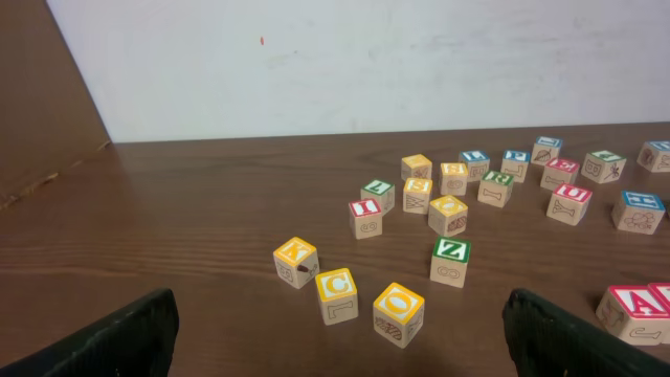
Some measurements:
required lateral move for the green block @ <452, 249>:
right
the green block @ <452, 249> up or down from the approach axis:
down
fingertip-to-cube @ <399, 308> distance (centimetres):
17
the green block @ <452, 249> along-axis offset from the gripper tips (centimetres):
18
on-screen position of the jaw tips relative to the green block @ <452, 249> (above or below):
below
